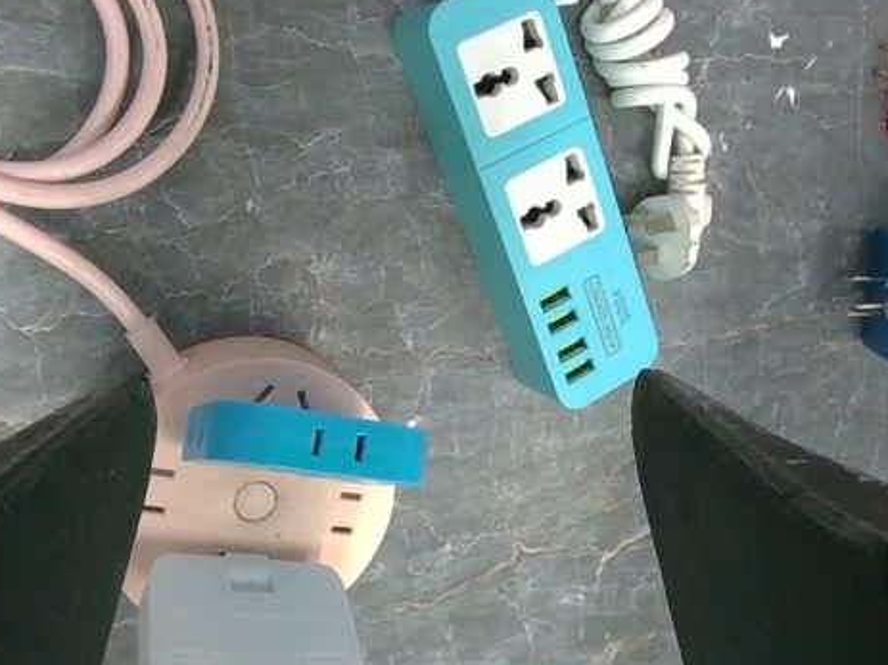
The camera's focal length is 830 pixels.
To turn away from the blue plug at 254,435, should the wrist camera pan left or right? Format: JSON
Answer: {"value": "right"}
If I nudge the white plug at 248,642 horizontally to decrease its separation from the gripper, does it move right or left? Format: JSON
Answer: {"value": "right"}
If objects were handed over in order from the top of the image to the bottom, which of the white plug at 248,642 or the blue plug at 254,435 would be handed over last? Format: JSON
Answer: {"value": "the white plug"}
